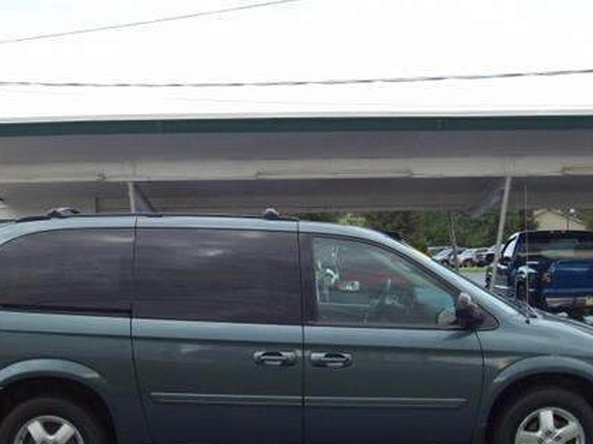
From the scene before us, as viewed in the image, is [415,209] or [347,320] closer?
[347,320]

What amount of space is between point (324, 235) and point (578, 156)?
876 cm

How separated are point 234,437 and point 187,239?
130 centimetres

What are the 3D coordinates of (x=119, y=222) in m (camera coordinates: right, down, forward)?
(-1.19, 0.00, 5.19)

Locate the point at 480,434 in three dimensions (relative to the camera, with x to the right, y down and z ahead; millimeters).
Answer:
(1150, 1333, 4923)

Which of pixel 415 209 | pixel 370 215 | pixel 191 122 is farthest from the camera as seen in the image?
pixel 370 215

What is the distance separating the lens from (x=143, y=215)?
5.26 metres

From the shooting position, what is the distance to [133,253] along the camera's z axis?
5.06 m

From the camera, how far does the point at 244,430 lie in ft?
15.8

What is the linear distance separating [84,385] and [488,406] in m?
2.53

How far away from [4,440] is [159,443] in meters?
0.97

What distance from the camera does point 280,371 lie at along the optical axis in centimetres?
479

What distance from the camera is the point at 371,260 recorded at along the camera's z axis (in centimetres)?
510

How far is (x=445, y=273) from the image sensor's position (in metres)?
5.13

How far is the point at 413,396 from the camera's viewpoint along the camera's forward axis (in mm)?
4833

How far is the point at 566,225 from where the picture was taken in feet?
43.8

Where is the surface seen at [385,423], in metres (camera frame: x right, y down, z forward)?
(0.55, 1.25, 4.84)

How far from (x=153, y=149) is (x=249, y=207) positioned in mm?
5073

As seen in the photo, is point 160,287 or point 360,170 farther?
point 360,170

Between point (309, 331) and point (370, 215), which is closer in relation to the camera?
point (309, 331)

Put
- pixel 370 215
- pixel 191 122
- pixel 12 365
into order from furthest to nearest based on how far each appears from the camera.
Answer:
pixel 370 215
pixel 191 122
pixel 12 365

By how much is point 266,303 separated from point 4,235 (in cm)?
182

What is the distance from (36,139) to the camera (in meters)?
11.8
